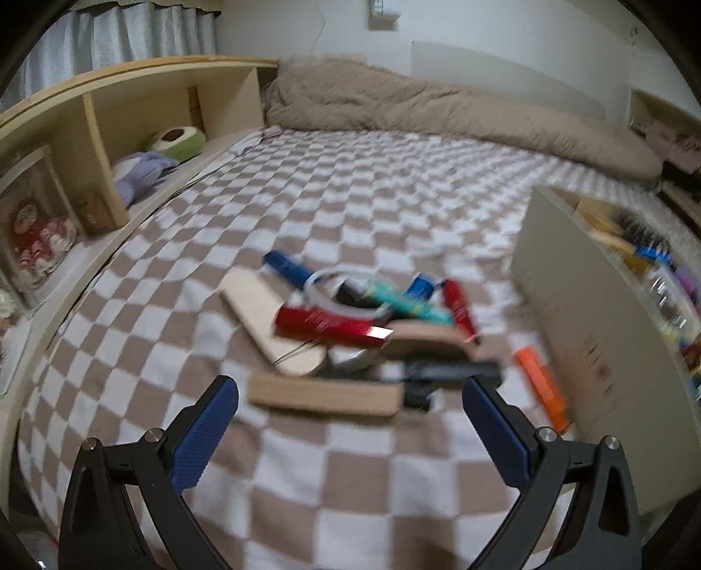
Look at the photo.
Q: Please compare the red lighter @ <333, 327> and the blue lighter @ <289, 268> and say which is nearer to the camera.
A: The red lighter.
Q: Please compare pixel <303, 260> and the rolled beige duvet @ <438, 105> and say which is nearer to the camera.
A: Pixel <303, 260>.
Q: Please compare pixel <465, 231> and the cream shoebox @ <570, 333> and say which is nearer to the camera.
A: The cream shoebox @ <570, 333>.
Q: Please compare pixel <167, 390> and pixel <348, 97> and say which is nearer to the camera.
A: Pixel <167, 390>.
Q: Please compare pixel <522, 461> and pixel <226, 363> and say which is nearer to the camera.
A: Pixel <522, 461>.
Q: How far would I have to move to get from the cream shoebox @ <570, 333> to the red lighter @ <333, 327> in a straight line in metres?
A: Roughly 0.198m.
